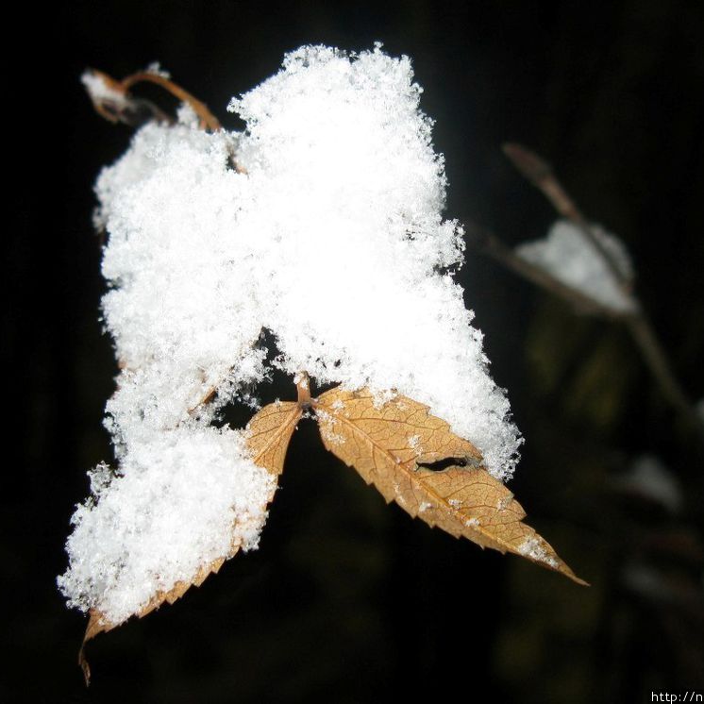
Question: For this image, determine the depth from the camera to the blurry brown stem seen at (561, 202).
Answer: about 19.3 centimeters

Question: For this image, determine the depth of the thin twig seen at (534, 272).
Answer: about 20.6 centimeters

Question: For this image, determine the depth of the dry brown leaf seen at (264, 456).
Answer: about 12.9 centimeters

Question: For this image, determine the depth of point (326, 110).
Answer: about 13.4 centimeters

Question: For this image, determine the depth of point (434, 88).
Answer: about 24.8 centimeters

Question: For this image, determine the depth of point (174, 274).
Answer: about 13.7 centimeters

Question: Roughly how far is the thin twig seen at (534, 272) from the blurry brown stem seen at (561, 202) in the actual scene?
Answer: about 2.2 centimeters

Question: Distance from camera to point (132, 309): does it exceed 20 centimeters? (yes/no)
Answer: no

